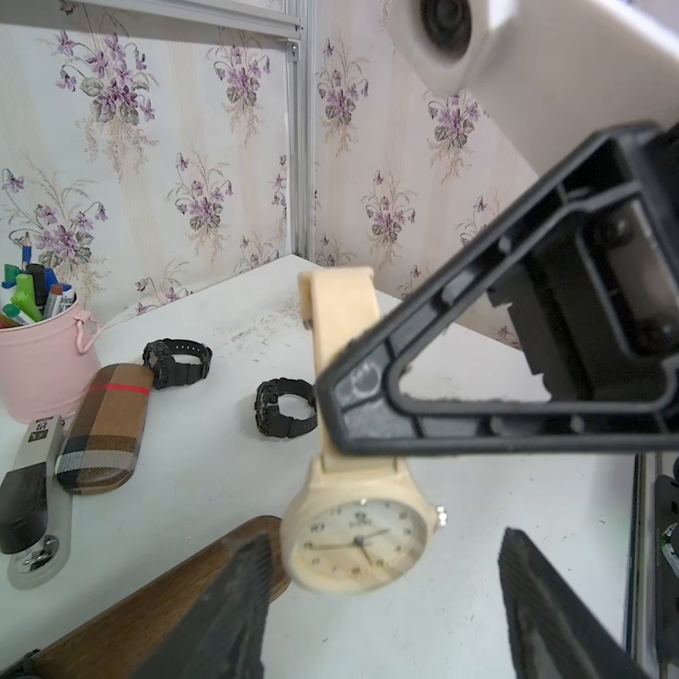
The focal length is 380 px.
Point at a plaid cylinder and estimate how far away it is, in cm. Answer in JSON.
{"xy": [96, 463], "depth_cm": 35.1}
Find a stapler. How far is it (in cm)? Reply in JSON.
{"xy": [31, 507], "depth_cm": 28.6}
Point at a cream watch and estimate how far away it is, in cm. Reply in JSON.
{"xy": [360, 524], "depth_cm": 7.3}
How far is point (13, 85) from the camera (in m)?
0.431
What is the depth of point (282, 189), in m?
0.814
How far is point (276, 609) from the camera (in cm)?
30.4
